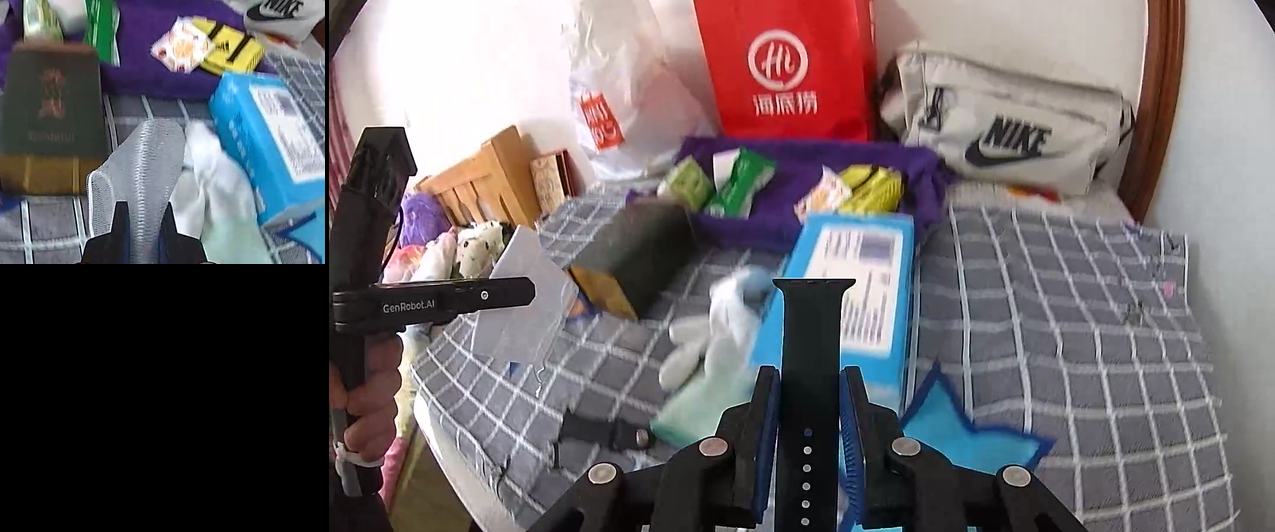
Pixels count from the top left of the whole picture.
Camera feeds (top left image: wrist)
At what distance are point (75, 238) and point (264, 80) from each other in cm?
25.7

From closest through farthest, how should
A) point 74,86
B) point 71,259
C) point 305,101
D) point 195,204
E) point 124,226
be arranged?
point 124,226 → point 71,259 → point 74,86 → point 195,204 → point 305,101

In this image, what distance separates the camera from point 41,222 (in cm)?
21.7

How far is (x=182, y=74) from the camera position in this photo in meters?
0.326

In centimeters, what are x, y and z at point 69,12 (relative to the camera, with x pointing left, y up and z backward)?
(11.0, 14.4, -33.9)

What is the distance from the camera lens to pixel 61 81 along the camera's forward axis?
0.228 m

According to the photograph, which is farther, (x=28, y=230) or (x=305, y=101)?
(x=305, y=101)

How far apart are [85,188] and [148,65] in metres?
0.187

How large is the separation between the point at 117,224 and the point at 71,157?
99 mm

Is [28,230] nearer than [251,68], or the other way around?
[28,230]

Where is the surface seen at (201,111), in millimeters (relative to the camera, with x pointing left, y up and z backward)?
(-45, 23, -353)

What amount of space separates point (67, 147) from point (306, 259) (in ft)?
0.834

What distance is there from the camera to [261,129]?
0.926ft

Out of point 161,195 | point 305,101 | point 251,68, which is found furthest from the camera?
point 305,101

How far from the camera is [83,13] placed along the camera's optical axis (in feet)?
1.131

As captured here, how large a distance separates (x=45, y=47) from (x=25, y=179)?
116mm

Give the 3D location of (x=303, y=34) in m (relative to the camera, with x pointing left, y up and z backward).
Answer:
(-0.303, 0.205, -0.588)

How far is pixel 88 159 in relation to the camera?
0.652 ft

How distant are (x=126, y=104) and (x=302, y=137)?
187 mm

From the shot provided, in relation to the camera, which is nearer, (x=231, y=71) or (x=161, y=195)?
(x=161, y=195)

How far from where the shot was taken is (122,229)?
0.102 m

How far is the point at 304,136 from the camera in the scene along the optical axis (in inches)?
11.82

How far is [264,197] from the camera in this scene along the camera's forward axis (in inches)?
10.56
